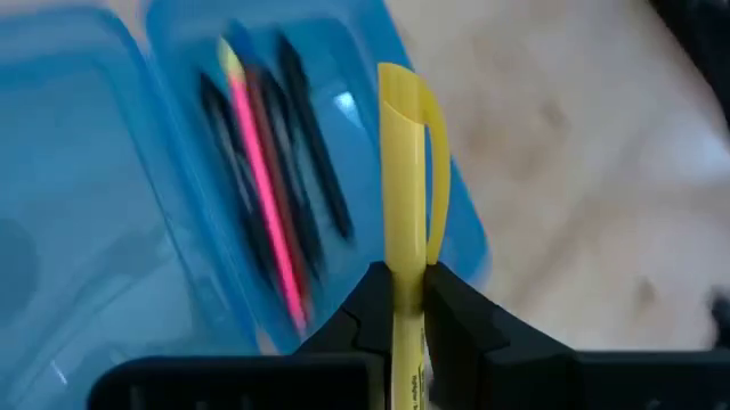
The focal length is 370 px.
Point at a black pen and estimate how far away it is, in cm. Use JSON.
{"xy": [290, 62], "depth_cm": 25.6}
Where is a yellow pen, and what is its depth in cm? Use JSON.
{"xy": [408, 106], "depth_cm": 8.9}
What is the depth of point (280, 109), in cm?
24.6
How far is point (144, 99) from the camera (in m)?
0.218
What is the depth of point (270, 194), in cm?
22.9
